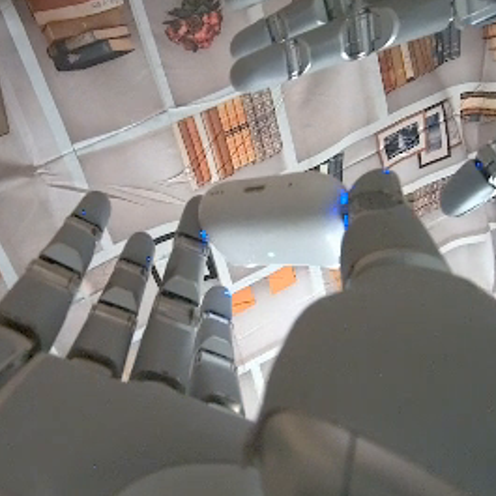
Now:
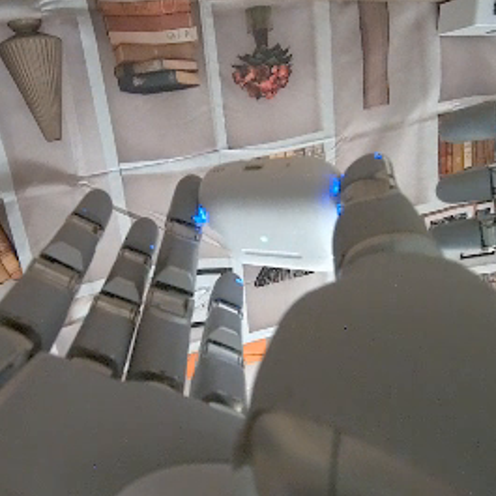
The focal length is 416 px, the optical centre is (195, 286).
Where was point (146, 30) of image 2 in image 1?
[71, 4]
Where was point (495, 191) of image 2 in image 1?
moved
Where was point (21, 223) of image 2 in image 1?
out of view
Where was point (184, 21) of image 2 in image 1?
out of view
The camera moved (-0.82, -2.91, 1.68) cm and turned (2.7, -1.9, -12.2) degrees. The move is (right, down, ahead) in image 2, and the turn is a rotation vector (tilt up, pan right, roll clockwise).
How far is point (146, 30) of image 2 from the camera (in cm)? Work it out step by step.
In image 1: (71, 4)
Lens distortion: small, but non-square pixels can throw off triangulation
Estimated depth ≈ 55.9 cm
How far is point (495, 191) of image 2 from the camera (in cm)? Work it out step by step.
In image 1: it moved, so can't triangulate
Estimated depth ≈ 19.6 cm
